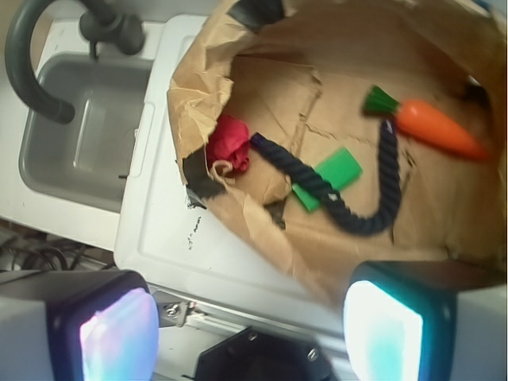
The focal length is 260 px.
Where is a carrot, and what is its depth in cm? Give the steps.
Location: (417, 118)
Opposite edges: (421, 140), (436, 109)
Apparent span = sqrt((436 - 421)^2 + (140 - 109)^2) = 34 px
Real span: about 3.1 cm
Distance from the camera = focal length * real span / apparent span = 260 * 3.1 / 34 = 23.7 cm
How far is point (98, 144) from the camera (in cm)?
39.3
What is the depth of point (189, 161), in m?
0.156
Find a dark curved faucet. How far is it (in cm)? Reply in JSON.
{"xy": [101, 25], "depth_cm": 28.3}
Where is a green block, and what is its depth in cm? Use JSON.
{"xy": [339, 170], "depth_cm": 24.1}
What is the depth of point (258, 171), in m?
0.263
